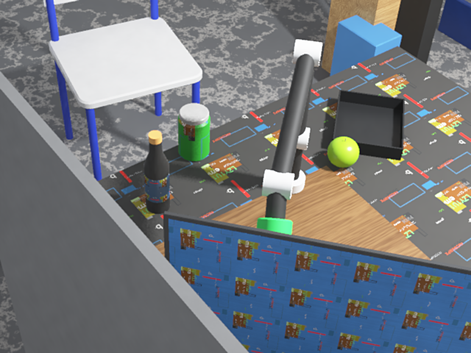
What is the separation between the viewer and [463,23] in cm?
352.2

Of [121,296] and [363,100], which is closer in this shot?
[121,296]

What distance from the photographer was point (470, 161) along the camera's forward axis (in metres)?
2.023

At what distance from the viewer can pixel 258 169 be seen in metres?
1.965

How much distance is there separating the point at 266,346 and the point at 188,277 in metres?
0.220

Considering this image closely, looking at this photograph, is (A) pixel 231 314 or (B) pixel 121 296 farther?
(A) pixel 231 314

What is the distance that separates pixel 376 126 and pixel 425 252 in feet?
1.540

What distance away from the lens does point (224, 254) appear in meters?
1.242

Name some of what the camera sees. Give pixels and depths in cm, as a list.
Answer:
- tray (372,123): 212.1 cm

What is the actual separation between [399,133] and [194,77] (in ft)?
2.551

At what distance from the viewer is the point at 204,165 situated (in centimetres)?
196.9

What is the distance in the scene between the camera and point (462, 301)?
3.925 feet

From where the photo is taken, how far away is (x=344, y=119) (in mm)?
2128

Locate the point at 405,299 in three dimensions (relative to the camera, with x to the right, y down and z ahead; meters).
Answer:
(0.280, 0.202, 1.223)

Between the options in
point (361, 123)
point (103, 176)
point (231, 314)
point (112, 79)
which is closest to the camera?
point (231, 314)

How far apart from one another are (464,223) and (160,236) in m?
0.752

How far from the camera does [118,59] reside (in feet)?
8.484

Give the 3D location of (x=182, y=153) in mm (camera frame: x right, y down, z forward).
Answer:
(-141, -61, 1967)
